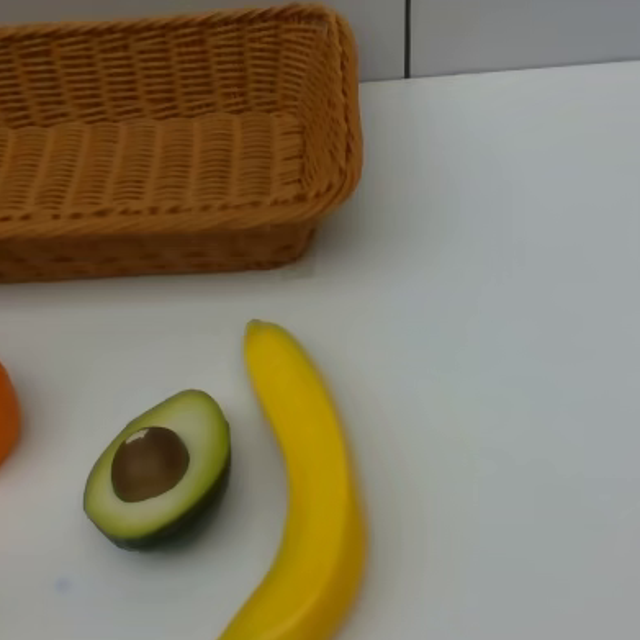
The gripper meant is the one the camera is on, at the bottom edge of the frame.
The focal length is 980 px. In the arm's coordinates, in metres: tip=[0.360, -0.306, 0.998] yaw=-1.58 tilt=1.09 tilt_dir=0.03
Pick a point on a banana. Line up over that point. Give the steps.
Banana: pixel (301, 527)
Spot straight below the gripper: below the image
Gap right in the image ~ -0.008 m
Gap up in the image ~ 0.157 m
Image right, in the arm's axes = (cos(yaw), sin(yaw)) = (cos(-1.58), sin(-1.58)) = (-0.009, -1.000)
Image up, in the arm's axes = (-sin(yaw), cos(yaw)) = (1.000, -0.009)
Move = gap right * image right + gap up * image up = -0.008 * (-0.009, -1.000) + 0.157 * (1.000, -0.009) = (0.157, 0.007) m
Target = tip + move = (0.360, -0.306) + (0.157, 0.007) = (0.517, -0.299) m
Length of the move = sqrt(0.157**2 + 0.007**2) = 0.157 m
Already lined up (within 0.02 m)? 0.157 >= 0.02, so no
